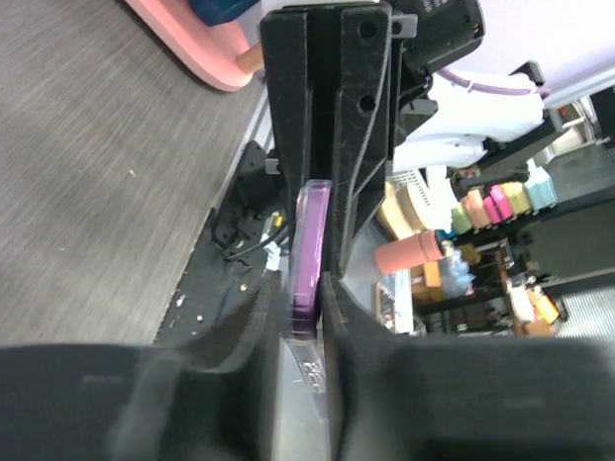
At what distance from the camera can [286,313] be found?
0.431 ft

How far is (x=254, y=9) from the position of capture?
2.112 feet

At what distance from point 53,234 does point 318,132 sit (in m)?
0.241

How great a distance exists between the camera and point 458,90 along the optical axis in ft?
1.218

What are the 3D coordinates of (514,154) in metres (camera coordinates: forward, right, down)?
(0.460, 0.247, -0.090)

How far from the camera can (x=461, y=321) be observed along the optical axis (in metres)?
3.534

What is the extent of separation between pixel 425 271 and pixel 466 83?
282.9cm

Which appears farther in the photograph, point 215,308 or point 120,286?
point 215,308

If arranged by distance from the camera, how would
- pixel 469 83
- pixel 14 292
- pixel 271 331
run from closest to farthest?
pixel 271 331, pixel 14 292, pixel 469 83

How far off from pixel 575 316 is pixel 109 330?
4.156 metres

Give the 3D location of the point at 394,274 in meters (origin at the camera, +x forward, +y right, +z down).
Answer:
(0.904, 0.203, 0.103)

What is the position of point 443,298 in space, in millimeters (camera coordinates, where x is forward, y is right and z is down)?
(3028, 1062, 530)

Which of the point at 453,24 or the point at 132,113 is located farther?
the point at 132,113

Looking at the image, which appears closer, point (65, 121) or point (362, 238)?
point (65, 121)

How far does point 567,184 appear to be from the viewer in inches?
172.95

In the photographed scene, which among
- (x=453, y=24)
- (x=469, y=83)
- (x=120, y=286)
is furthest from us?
(x=469, y=83)

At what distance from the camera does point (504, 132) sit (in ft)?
1.385

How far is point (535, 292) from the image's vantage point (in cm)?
275.1

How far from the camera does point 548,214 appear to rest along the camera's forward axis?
14.039ft

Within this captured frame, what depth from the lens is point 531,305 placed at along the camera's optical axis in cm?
264.6

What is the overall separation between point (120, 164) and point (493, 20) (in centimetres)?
66.3

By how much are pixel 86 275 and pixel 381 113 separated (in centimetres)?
26.9

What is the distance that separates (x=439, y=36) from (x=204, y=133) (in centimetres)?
34.1
